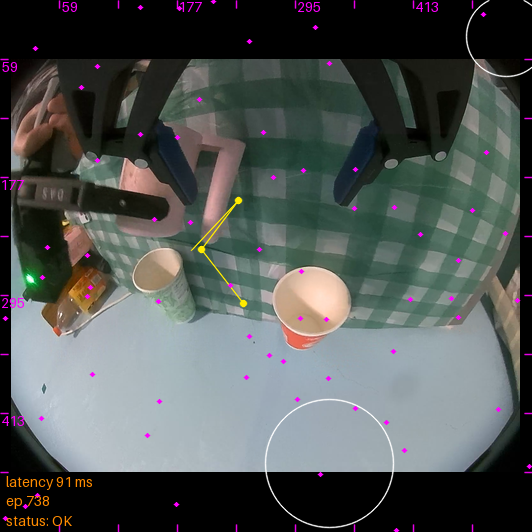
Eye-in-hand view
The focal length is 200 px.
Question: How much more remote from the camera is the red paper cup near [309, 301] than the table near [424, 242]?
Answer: approx. 7.4cm

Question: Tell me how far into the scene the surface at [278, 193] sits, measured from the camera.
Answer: approx. 19.1cm

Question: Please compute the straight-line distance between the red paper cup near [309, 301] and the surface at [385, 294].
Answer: approx. 11.1cm

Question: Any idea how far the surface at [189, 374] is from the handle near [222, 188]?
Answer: approx. 29.5cm

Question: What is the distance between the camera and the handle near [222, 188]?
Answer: approx. 15.3cm

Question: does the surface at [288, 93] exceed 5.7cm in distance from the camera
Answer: yes

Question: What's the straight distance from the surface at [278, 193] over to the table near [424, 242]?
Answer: approx. 17.7cm

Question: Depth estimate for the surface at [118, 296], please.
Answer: approx. 43.8cm

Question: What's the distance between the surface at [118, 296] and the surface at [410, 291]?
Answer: approx. 67.1cm

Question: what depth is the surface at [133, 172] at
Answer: approx. 11.9cm

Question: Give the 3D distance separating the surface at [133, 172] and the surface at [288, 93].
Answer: approx. 14.6cm

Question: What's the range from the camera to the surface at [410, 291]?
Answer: approx. 21.8cm

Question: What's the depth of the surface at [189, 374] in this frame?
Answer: approx. 27.0cm

